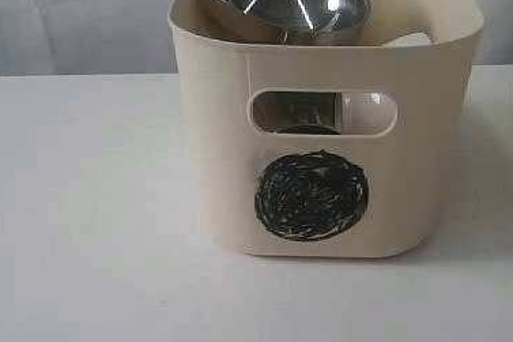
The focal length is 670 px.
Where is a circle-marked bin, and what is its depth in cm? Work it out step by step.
Pixel: (280, 195)
Endpoints: (184, 104), (461, 104)
Size in the image = 461 - 184 = 277 px
Actual size ≈ 15.5 cm
Depth = focal length · actual size / size in the image = 670 · 15.5 / 277 = 37.5 cm
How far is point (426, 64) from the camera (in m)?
0.338
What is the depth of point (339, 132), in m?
0.388
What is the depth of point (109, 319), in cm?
38.3
